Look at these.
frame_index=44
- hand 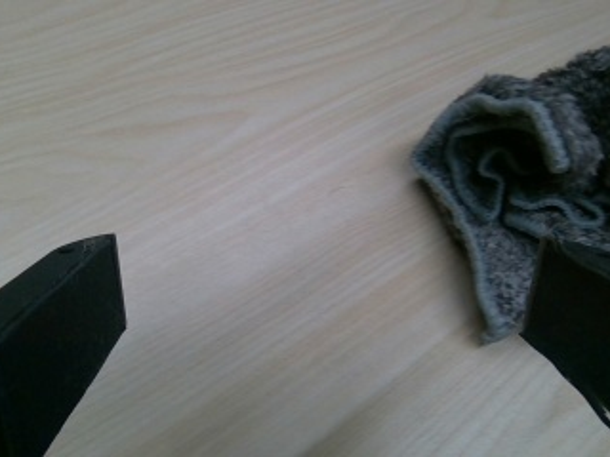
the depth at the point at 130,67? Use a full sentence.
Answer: The camera depth at the point at 130,67 is 20 centimeters.
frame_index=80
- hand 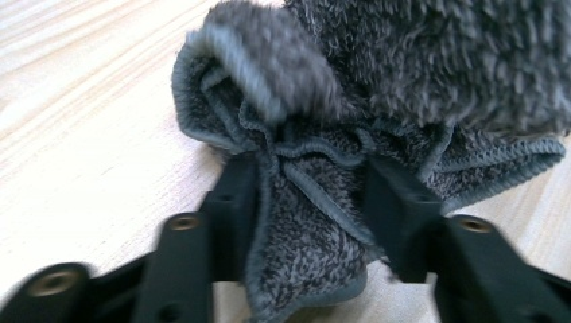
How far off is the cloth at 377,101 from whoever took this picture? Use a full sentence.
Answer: As far as I can tell, the cloth at 377,101 is 7 centimeters from the camera.
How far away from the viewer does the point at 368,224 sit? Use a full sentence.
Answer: The distance from the camera to the point at 368,224 comes out to 9 centimeters.
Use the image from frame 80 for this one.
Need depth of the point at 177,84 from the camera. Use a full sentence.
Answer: The range from the camera to the point at 177,84 is 10 centimeters.
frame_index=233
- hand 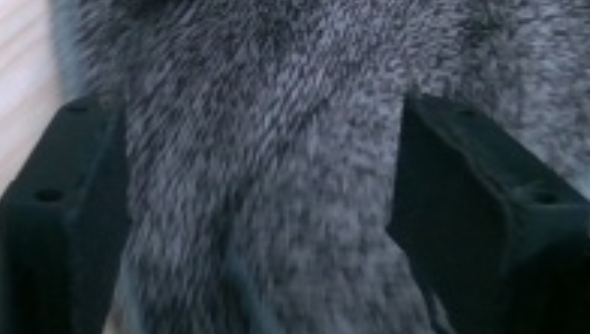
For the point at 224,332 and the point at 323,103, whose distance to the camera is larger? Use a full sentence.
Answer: In this photo, of the point at 224,332 and the point at 323,103, the more distant one is the point at 323,103.
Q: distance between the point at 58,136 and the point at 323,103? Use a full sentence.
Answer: The distance separating the point at 58,136 and the point at 323,103 is roughly 9 centimeters.
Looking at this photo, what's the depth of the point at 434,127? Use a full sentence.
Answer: The photo places the point at 434,127 at a depth of 9 centimeters.
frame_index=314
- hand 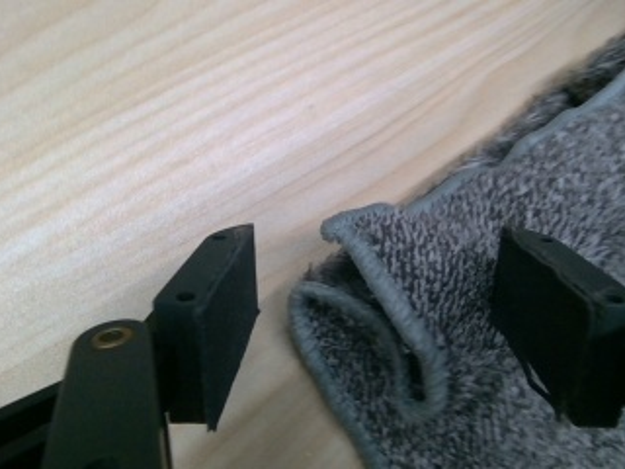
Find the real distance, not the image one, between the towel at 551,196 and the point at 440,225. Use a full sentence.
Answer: As the crow flies, the towel at 551,196 to the point at 440,225 is 3 centimeters.
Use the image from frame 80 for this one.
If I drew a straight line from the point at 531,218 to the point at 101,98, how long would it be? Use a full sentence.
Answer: The real-world distance between the point at 531,218 and the point at 101,98 is approximately 19 centimeters.
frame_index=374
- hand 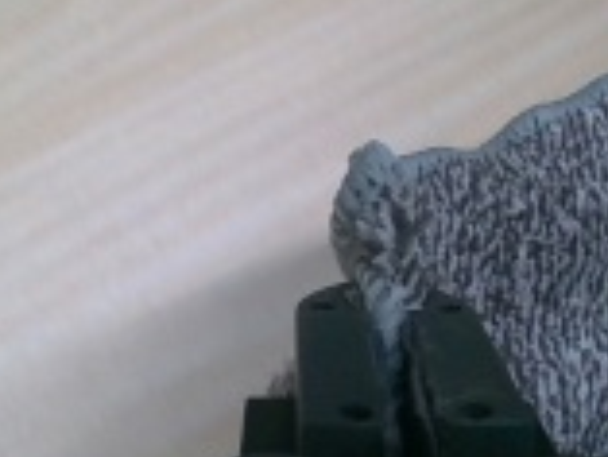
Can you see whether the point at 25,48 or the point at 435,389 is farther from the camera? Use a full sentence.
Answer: Of the point at 25,48 and the point at 435,389, the one with the larger depth is the point at 25,48.
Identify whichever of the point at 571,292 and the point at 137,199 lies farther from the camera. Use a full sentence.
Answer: Comparing the point at 571,292 with the point at 137,199, the object at greater depth is the point at 137,199.
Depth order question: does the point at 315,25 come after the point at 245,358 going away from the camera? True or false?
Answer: true
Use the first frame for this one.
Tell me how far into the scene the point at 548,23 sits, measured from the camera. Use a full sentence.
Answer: Relative to the camera, the point at 548,23 sits at a depth of 29 centimeters.
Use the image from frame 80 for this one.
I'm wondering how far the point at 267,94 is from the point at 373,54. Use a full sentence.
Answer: Measured point to point, the point at 373,54 and the point at 267,94 are 4 centimeters apart.
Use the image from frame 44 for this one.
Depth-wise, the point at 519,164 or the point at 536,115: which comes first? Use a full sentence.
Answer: Checking the point at 519,164 against the point at 536,115, the one with less depth is the point at 536,115.
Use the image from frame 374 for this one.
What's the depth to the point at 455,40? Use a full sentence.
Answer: Seen from the camera, the point at 455,40 lies at a depth of 21 centimeters.
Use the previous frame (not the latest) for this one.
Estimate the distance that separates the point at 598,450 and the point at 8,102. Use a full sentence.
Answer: The estimated distance from the point at 8,102 to the point at 598,450 is 19 centimeters.
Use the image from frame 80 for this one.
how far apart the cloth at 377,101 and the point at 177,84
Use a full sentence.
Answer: As the crow flies, the cloth at 377,101 to the point at 177,84 is 7 centimeters.
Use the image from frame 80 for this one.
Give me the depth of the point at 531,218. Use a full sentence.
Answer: Measured from the camera, the point at 531,218 is 12 centimeters away.
